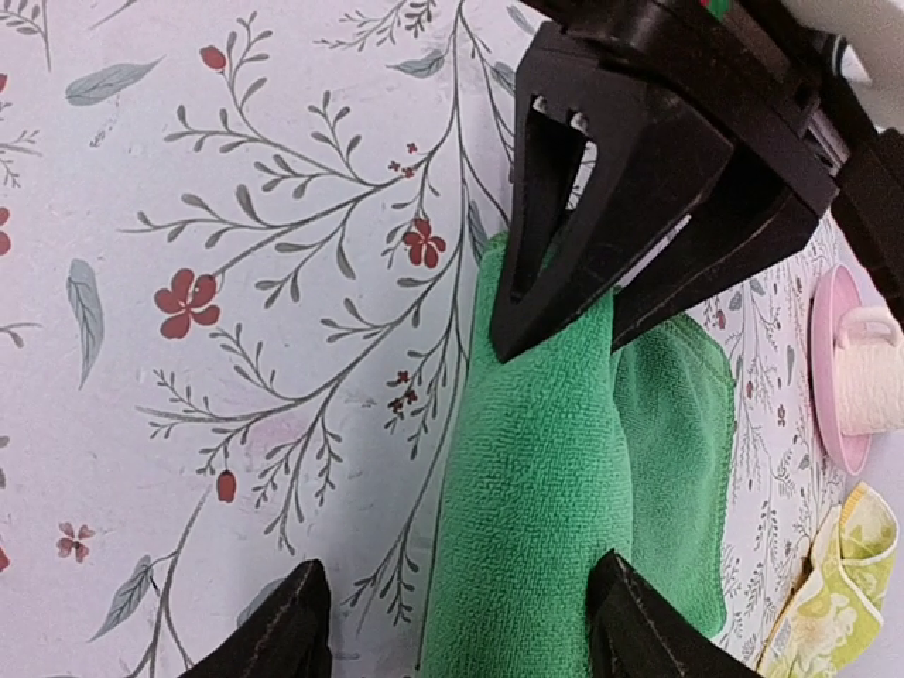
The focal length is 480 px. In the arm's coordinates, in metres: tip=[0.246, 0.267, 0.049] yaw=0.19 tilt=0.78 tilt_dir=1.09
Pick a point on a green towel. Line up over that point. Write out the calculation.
Green towel: pixel (547, 490)
Going straight down, the gripper lands at: (448, 574)
Error right in the picture: about 0.018 m
Error up in the picture: about 0.020 m
Picture right, in the arm's axes = (cos(yaw), sin(yaw)) = (cos(0.19), sin(0.19)) = (0.982, 0.189)
Picture up, in the arm's axes = (-sin(yaw), cos(yaw)) = (-0.189, 0.982)
Move = error right * picture right + error up * picture up = 0.018 * (0.982, 0.189) + 0.020 * (-0.189, 0.982) = (0.014, 0.023) m
New position = tip + move = (0.246, 0.267) + (0.014, 0.023) = (0.260, 0.290) m
Distance to move = sqrt(0.014^2 + 0.023^2) = 0.027 m
Lined up before moving (within 0.02 m)? 0.027 >= 0.02, so no
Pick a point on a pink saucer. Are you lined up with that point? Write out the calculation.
Pink saucer: pixel (842, 452)
Going straight down, the gripper lands at: (448, 574)
Error right in the picture: about 0.372 m
Error up in the picture: about -0.019 m, ignoring height (the point only appears above the landing spot because of the viewpoint)
Picture right, in the arm's axes = (cos(yaw), sin(yaw)) = (cos(0.19), sin(0.19)) = (0.982, 0.189)
Picture up, in the arm's axes = (-sin(yaw), cos(yaw)) = (-0.189, 0.982)
Move = error right * picture right + error up * picture up = 0.372 * (0.982, 0.189) + (-0.019) * (-0.189, 0.982) = (0.369, 0.052) m
New position = tip + move = (0.246, 0.267) + (0.369, 0.052) = (0.615, 0.319) m
Distance to move = sqrt(0.369^2 + 0.052^2) = 0.373 m
Lined up (within 0.02 m)? 0.373 >= 0.02, so no
